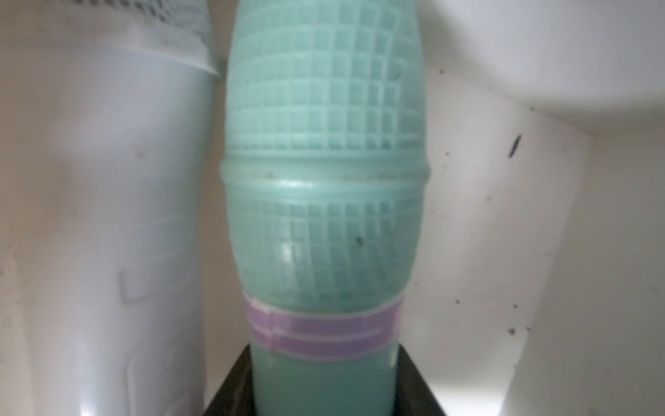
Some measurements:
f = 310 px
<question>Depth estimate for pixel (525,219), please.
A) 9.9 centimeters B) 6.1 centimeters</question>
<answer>A</answer>
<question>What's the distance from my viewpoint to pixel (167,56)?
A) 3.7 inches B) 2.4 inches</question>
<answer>B</answer>
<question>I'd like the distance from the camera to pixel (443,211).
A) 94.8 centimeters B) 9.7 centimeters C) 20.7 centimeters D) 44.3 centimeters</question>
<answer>B</answer>
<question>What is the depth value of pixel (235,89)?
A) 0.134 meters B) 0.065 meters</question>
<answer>B</answer>
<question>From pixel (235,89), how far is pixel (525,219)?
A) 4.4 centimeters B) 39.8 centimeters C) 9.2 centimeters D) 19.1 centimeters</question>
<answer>C</answer>
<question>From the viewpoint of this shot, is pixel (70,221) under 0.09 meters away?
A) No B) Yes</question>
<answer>B</answer>
